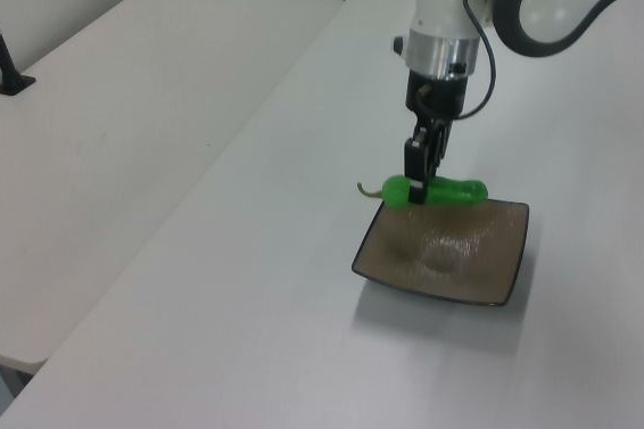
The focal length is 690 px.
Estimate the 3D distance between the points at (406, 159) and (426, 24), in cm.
17.0
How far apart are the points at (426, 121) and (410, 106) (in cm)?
2.9
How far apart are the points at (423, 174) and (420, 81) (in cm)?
11.9
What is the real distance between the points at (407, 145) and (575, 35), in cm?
23.5
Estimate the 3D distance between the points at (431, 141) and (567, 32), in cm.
22.7
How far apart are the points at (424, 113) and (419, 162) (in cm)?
6.2
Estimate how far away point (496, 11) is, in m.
0.749
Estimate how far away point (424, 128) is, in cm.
87.6
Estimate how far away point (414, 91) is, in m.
0.870
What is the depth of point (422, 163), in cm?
86.8
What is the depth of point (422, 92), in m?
0.862
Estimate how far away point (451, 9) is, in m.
0.810
